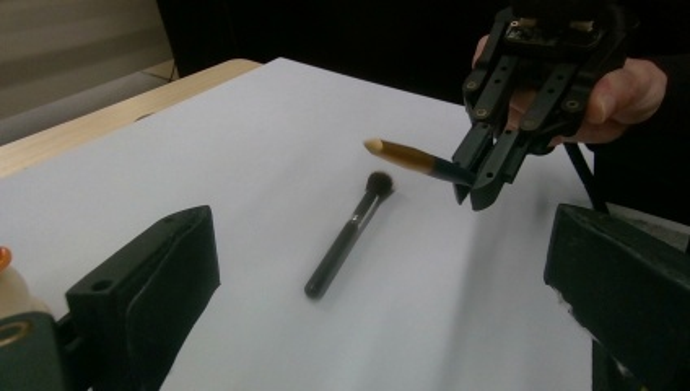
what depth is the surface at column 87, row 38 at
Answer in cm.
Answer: 133.3 centimeters
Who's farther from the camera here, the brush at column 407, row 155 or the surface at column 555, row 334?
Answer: The surface at column 555, row 334
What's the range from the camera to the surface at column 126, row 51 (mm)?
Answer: 1487 millimeters
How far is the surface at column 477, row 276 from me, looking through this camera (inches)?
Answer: 10.8 inches
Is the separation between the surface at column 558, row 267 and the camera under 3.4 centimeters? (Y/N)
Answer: N
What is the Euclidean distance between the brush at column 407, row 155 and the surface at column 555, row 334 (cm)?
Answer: 21.2 centimeters
